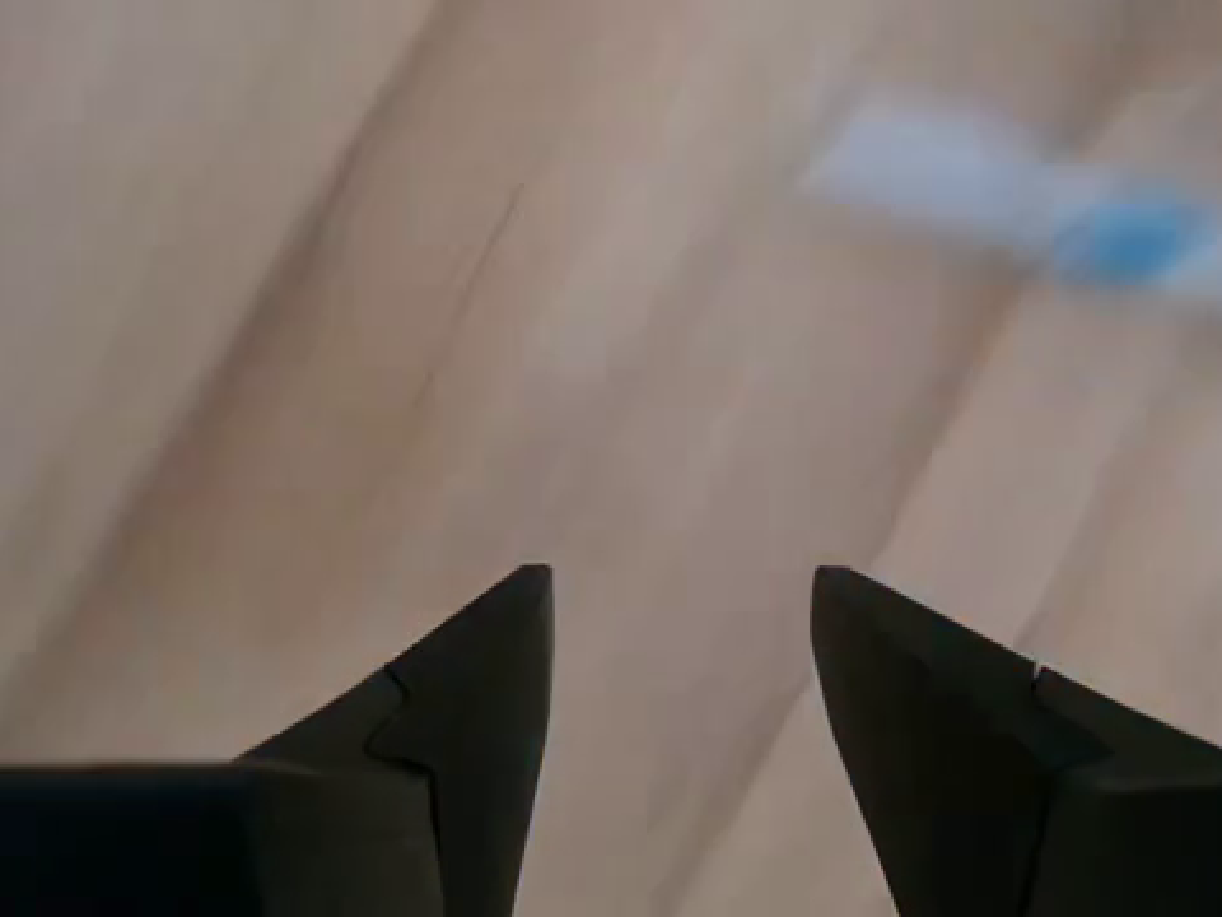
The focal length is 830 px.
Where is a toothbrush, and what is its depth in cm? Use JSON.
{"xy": [943, 166], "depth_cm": 19.1}
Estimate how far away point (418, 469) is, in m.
0.16
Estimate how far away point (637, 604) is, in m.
0.18
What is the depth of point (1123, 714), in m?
0.07
